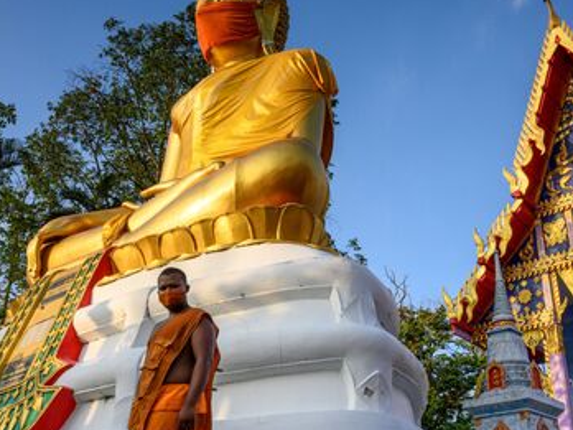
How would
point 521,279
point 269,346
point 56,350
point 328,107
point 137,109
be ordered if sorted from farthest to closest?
point 521,279
point 137,109
point 328,107
point 56,350
point 269,346

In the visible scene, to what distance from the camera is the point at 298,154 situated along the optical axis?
5.04 meters

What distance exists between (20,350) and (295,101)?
298 centimetres

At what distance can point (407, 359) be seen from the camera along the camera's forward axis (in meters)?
3.95

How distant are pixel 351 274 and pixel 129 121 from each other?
300 inches

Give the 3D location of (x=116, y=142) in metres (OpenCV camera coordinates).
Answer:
(-2.64, -1.12, 11.07)

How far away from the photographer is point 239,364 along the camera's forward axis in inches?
144

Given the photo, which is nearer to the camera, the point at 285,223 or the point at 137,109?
the point at 285,223

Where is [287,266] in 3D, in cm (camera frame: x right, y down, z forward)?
(0, 29, 409)

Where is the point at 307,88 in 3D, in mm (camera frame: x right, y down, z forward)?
(172, -1083, 6222)

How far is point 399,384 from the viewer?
13.5 feet

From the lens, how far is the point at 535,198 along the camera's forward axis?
13397mm

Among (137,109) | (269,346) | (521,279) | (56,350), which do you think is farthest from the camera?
(521,279)

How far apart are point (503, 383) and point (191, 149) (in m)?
4.15

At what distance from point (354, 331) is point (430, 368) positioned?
11.6 metres

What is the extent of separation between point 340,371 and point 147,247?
6.05 feet

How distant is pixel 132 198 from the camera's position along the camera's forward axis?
1140cm

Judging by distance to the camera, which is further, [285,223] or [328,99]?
[328,99]

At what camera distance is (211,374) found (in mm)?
2377

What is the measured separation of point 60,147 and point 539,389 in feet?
25.4

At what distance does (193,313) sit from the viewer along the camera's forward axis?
246cm

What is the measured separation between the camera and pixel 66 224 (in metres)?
5.85

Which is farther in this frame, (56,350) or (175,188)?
(175,188)
